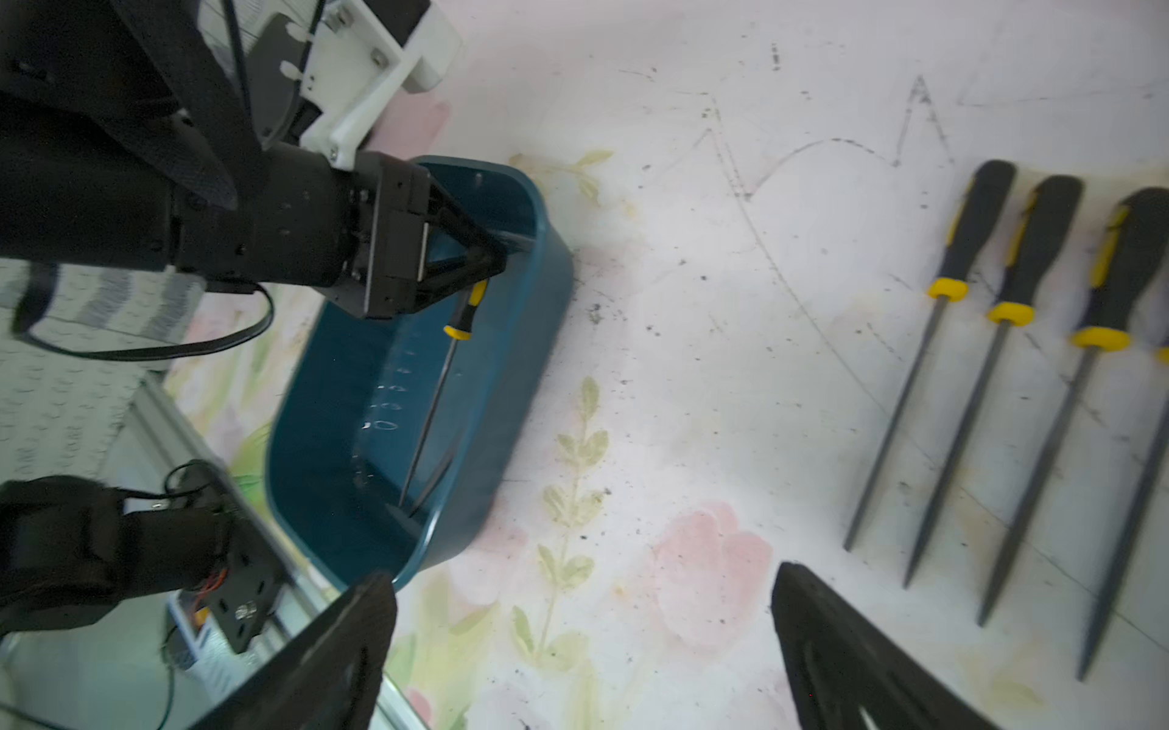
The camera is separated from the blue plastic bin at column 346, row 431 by 12.7 inches.
